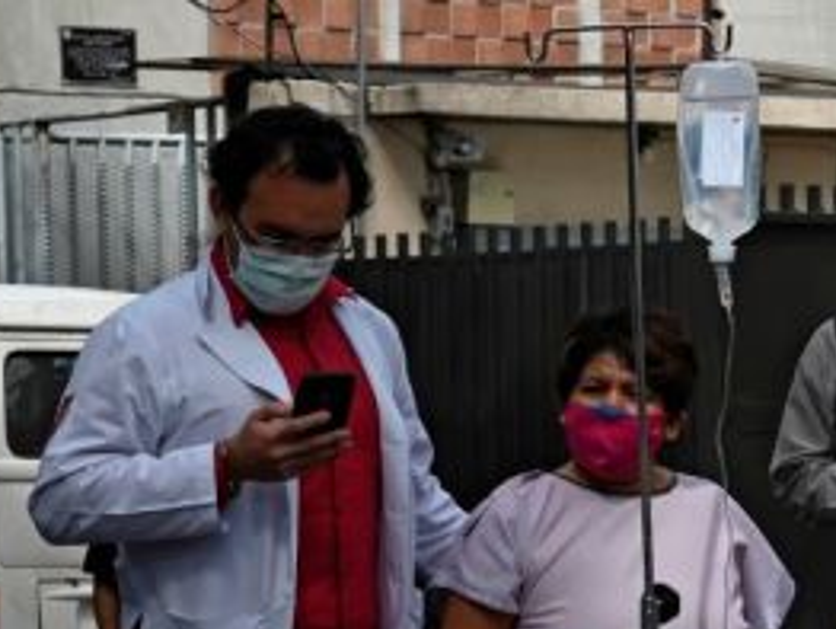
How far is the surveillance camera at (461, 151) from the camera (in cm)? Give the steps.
Edge pixels: (428, 149), (486, 149)
True size: about 37.8 cm
Size in pixels = 486 - 428 = 58 px
Focal length: about 4010 px
Depth = focal length * true size / size in pixels = 4010 * 37.8 / 58 = 2613.4 cm
